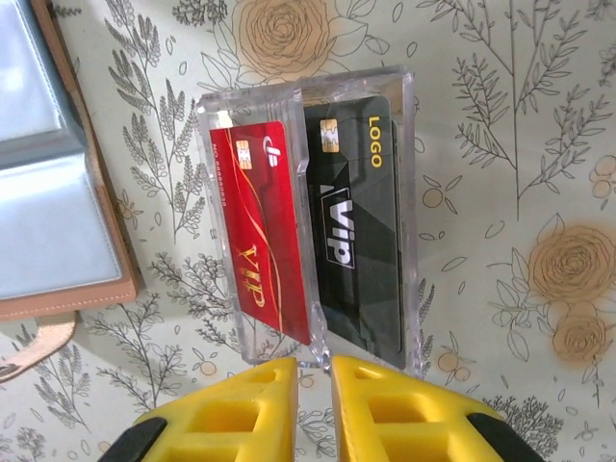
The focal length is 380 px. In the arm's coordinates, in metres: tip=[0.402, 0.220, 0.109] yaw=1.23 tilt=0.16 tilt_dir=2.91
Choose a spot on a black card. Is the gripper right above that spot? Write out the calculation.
Black card: pixel (351, 220)
Going straight down, the gripper lands at: (315, 295)
Gap right in the picture: about 0.013 m
Gap up in the picture: about 0.027 m
Picture right, in the arm's axes = (cos(yaw), sin(yaw)) = (cos(1.23), sin(1.23)) = (0.334, 0.942)
Picture up, in the arm's axes = (-sin(yaw), cos(yaw)) = (-0.942, 0.334)
Move = gap right * picture right + gap up * picture up = 0.013 * (0.334, 0.942) + 0.027 * (-0.942, 0.334) = (-0.021, 0.021) m
Goal = tip + move = (0.402, 0.220) + (-0.021, 0.021) = (0.381, 0.241) m
Length of the move = sqrt((-0.021)^2 + 0.021^2) = 0.030 m
Lined up (within 0.02 m)? 0.030 >= 0.02, so no
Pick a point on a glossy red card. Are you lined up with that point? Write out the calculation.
Glossy red card: pixel (265, 231)
Going straight down, the gripper lands at: (315, 295)
Gap right in the picture: about -0.019 m
Gap up in the picture: about 0.019 m
Picture right, in the arm's axes = (cos(yaw), sin(yaw)) = (cos(1.23), sin(1.23)) = (0.334, 0.942)
Picture up, in the arm's axes = (-sin(yaw), cos(yaw)) = (-0.942, 0.334)
Move = gap right * picture right + gap up * picture up = -0.019 * (0.334, 0.942) + 0.019 * (-0.942, 0.334) = (-0.024, -0.012) m
Goal = tip + move = (0.402, 0.220) + (-0.024, -0.012) = (0.378, 0.208) m
Length of the move = sqrt((-0.024)^2 + (-0.012)^2) = 0.027 m
Lined up (within 0.02 m)? 0.027 >= 0.02, so no
